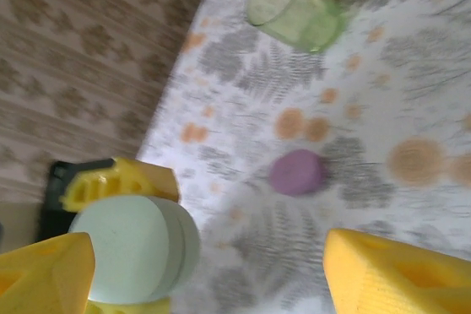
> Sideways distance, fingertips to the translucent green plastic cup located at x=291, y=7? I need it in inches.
Right by 3.4 in
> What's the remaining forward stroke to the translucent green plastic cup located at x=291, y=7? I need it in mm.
275 mm
